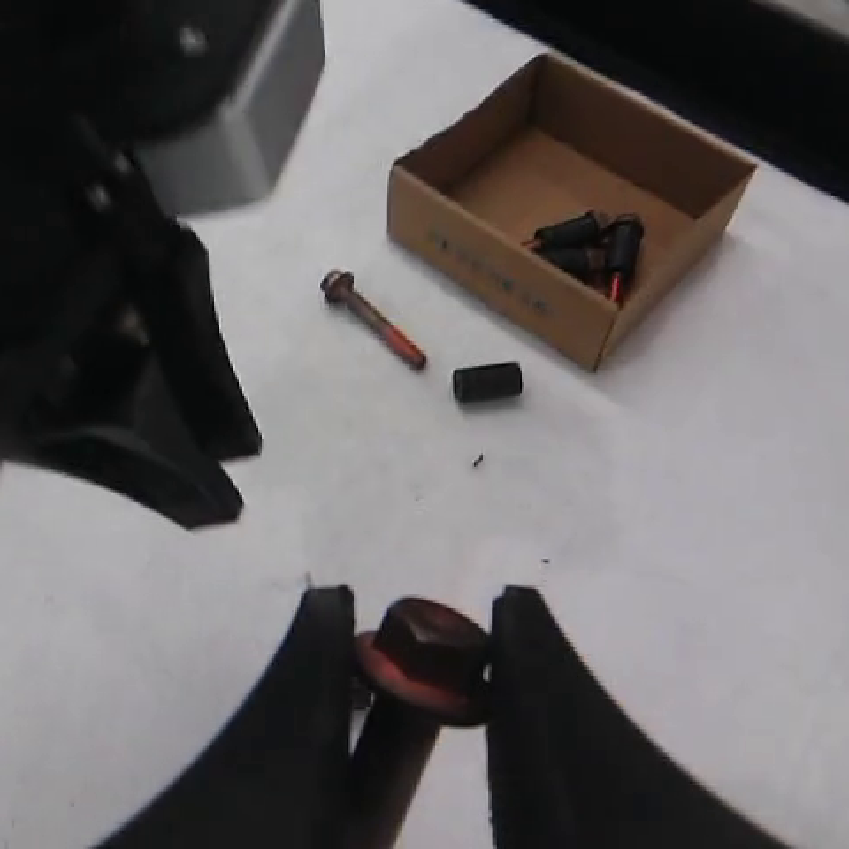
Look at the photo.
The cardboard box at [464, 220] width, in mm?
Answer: 162 millimeters.
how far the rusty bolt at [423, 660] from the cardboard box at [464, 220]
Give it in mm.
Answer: 383 millimeters.
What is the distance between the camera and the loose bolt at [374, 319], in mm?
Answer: 478 millimeters.
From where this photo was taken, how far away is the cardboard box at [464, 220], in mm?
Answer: 463 millimeters.
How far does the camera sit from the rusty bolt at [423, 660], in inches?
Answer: 3.9 inches.
